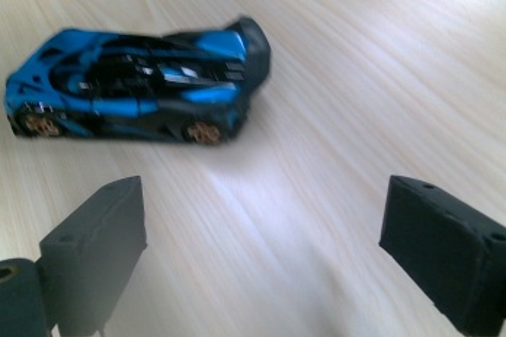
length of the blue car = 139 mm
the blue car span across = 56 mm
the blue car distance to camera = 157 mm
